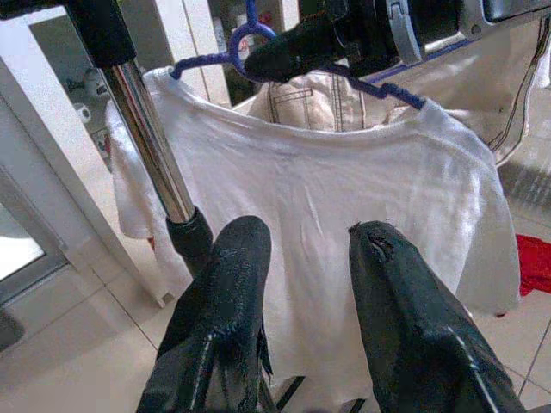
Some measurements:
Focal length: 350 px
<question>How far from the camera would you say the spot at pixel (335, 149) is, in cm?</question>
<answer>29.9 centimetres</answer>
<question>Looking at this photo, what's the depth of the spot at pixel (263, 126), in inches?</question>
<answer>12.0 inches</answer>
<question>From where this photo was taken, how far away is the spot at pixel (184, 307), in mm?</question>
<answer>66 millimetres</answer>
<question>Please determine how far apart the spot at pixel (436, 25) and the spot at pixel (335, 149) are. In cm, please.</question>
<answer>12.5 centimetres</answer>
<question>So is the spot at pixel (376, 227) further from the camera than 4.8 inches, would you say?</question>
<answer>No</answer>
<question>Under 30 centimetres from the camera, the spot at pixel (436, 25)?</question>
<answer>Yes</answer>
